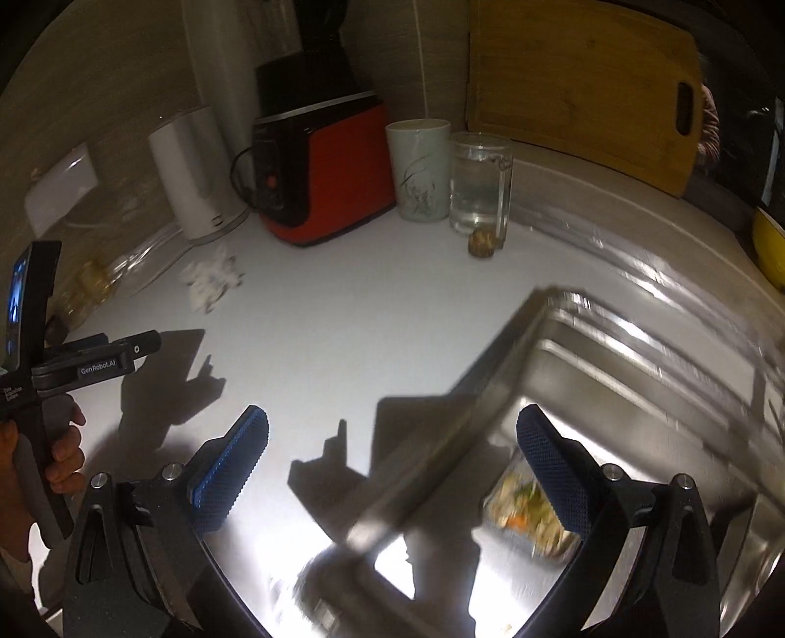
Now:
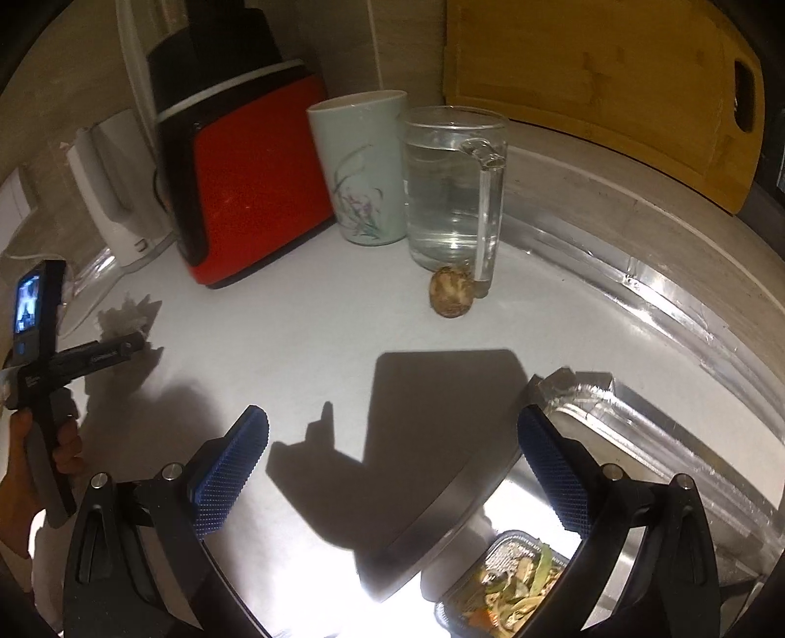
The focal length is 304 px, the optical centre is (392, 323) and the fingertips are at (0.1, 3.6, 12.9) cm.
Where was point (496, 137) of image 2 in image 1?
[506, 153]
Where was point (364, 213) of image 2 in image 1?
[422, 198]
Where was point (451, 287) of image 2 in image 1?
[483, 238]
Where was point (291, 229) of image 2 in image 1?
[366, 209]
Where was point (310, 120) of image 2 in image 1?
[387, 135]
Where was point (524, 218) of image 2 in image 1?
[524, 206]
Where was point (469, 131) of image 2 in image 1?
[491, 150]
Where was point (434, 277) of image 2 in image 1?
[471, 234]
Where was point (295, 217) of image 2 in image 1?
[369, 200]
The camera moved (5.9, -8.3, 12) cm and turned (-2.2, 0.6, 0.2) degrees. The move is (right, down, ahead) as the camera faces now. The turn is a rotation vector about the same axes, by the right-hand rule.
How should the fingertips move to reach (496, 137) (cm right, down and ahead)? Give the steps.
In image 1: (506, 153)
Lens distortion: too large to triangulate
Depth ≈ 15.8 cm
Right of the camera ≈ 6.6 cm
Down from the camera ≈ -11.9 cm
Offset = (right, down, depth) − fingertips = (6.6, -11.9, 15.8) − (0.1, 3.6, 12.9) = (6.5, -15.5, 2.9) cm
If I closed now, would that point be between the fingertips? no
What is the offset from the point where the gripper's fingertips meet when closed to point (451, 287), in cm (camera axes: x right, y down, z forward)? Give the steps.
In image 1: (483, 238)
Lens distortion: too large to triangulate
Depth ≈ 20.2 cm
Right of the camera = (x − centre x) × depth ÷ focal length = (451 − 392) × 20.2 ÷ 304 = 3.9 cm
Down from the camera = (y − centre y) × depth ÷ focal length = (287 − 323) × 20.2 ÷ 304 = -2.4 cm
Offset = (right, down, depth) − fingertips = (3.9, -2.4, 20.2) − (0.1, 3.6, 12.9) = (3.8, -6.0, 7.3) cm
If I closed now, would that point be between the fingertips? no
